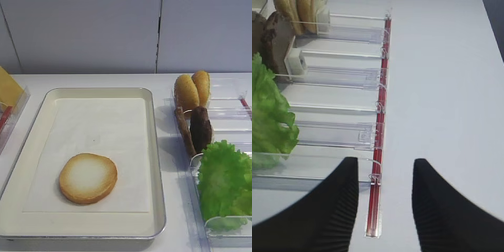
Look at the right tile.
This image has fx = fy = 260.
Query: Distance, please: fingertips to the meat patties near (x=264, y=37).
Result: 276 mm
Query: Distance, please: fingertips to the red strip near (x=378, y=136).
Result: 216 mm
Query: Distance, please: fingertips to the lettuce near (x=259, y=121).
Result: 204 mm
